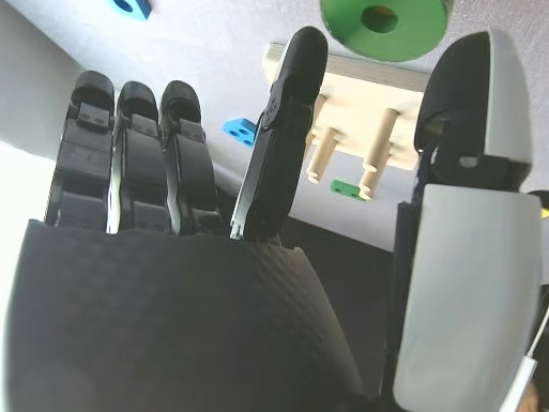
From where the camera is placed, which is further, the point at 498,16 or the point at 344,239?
the point at 344,239

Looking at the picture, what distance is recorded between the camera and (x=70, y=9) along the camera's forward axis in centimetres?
27.3

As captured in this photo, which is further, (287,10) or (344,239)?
(344,239)

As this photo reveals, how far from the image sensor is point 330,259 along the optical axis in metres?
0.888

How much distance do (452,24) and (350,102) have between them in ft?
0.255

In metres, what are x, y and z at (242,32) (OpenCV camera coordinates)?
(-0.020, -0.107, 0.225)

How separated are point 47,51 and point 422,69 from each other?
0.384 m

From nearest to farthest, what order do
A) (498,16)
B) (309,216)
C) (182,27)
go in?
(498,16) → (182,27) → (309,216)

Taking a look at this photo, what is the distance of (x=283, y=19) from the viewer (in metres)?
0.200

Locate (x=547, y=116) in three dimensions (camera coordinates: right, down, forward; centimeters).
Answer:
(14.8, -4.9, 19.7)

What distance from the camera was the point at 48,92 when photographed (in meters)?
0.402

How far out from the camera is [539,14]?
0.140 metres

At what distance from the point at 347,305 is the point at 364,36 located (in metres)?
0.798

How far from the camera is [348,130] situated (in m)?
0.269

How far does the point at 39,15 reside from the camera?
30.3 centimetres

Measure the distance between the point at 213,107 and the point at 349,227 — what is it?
1.469 ft

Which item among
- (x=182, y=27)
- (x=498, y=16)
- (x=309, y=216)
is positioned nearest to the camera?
(x=498, y=16)

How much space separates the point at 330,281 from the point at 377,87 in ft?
2.388

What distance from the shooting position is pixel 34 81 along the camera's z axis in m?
0.382

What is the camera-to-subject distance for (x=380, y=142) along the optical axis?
0.221 m

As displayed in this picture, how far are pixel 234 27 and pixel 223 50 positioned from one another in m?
0.035

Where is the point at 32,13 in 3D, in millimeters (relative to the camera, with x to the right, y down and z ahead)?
(-209, -167, 303)
